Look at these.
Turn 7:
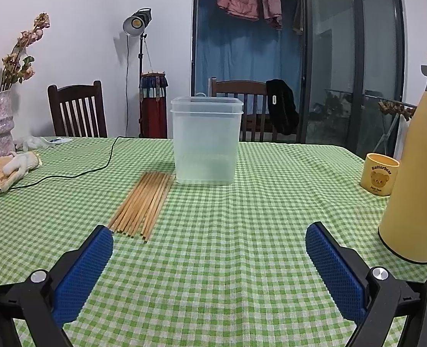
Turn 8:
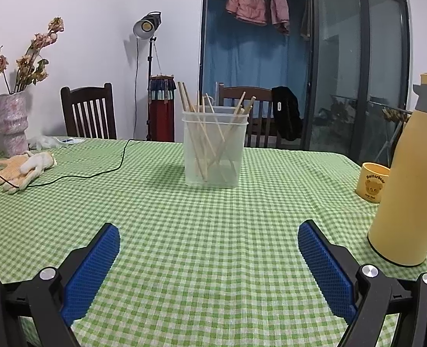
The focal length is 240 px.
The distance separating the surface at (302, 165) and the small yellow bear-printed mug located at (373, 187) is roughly 266 millimeters.
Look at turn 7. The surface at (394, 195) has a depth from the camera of 302 millimeters.
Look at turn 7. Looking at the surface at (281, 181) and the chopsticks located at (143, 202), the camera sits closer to the chopsticks located at (143, 202).
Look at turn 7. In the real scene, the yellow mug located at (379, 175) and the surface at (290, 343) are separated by 442 millimeters, point to point.
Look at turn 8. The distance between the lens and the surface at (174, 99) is 2027 millimeters.
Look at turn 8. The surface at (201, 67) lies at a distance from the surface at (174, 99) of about 428 millimeters.
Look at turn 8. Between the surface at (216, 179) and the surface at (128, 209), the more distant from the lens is the surface at (216, 179).
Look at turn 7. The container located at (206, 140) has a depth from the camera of 481 millimeters.
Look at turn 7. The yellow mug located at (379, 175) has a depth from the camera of 452 millimeters.
